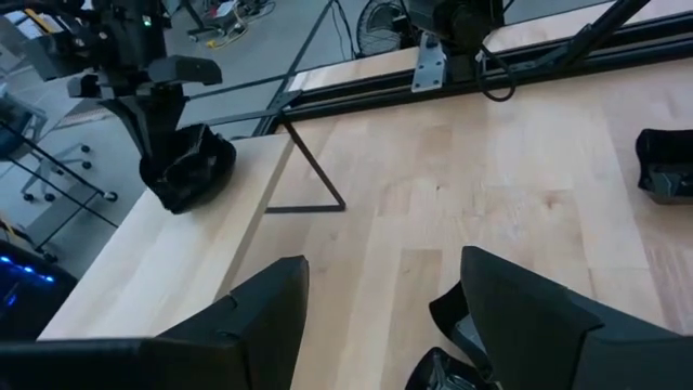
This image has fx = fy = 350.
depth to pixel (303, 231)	502 mm.
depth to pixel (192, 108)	2931 mm.
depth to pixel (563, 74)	492 mm.
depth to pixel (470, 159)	467 mm.
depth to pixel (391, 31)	1665 mm.
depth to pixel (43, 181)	2821 mm.
